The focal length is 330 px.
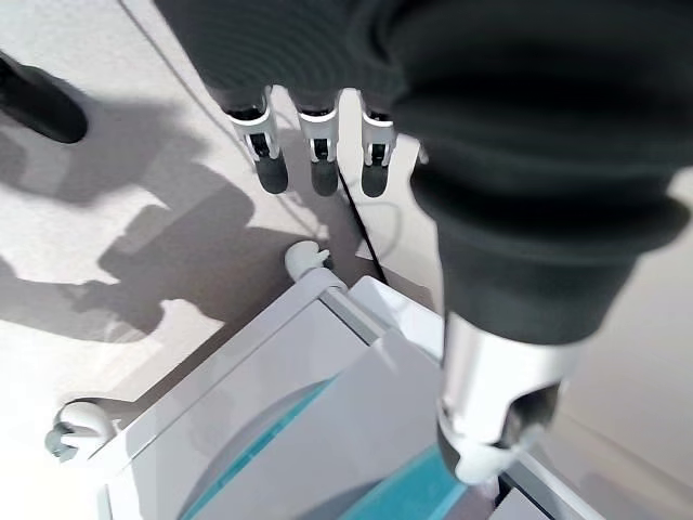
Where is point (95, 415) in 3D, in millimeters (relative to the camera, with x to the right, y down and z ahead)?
(-509, 269, 709)

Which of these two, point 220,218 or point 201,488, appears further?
point 220,218

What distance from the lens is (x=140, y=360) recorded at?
73.2cm

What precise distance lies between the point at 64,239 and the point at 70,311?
136 mm

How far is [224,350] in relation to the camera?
684mm

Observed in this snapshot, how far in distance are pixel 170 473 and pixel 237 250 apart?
1.430 ft

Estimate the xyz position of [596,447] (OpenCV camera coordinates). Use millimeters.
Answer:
(538, 339, 709)

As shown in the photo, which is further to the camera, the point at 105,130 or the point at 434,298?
the point at 434,298

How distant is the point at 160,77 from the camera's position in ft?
1.85

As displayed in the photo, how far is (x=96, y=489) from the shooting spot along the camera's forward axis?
1.910 feet

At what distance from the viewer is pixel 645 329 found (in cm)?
42.0

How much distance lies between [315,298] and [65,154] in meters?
0.47

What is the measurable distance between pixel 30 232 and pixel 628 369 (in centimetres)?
94.5

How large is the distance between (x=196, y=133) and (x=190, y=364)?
19.92 inches

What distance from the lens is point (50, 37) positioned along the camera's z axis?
478mm

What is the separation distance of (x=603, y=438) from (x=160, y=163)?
99.1cm

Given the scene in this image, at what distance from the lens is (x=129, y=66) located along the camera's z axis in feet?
1.77

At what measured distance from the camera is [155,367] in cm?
75.7

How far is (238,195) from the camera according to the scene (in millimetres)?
705

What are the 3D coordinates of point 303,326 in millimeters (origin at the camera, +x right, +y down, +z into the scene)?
(-70, 77, 642)

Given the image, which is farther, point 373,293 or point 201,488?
point 373,293
